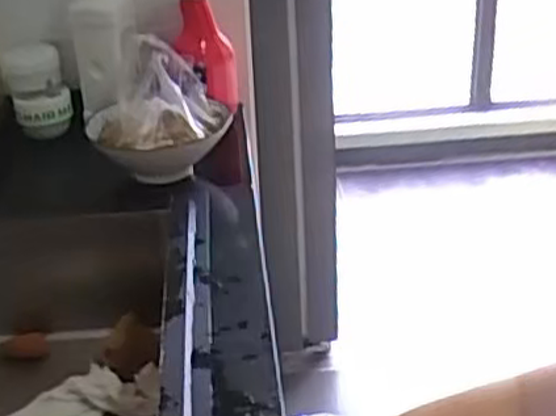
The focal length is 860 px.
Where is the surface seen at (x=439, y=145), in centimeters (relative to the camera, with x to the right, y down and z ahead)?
(46.3, -18.1, 259.0)

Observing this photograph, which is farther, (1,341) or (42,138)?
(42,138)

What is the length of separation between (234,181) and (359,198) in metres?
1.45

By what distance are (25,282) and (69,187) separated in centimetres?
15.1

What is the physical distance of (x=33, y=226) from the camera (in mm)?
1078

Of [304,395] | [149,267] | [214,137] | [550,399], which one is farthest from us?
[304,395]

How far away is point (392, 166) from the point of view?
259.6 centimetres

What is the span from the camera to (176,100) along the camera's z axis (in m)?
1.13

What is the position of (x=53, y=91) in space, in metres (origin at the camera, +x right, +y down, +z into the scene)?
(-0.322, -0.168, 1.217)

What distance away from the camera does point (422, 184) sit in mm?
2631

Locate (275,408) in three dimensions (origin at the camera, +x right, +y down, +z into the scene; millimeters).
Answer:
(-3, 176, 751)

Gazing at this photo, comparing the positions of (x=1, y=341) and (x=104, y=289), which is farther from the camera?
(x=104, y=289)

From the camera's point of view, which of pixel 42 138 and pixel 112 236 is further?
pixel 42 138

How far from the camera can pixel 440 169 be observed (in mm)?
2615

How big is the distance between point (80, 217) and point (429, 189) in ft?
5.54

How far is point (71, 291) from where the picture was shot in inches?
48.64

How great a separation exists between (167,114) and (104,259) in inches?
8.81

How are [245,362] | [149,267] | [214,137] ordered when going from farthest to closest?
[149,267]
[214,137]
[245,362]

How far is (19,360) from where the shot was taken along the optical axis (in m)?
1.07

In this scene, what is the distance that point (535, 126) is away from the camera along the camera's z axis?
256.1 cm

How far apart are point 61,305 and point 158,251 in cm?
20.3

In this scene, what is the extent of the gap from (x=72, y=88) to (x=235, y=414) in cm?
68.1

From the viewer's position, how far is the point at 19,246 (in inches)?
44.01
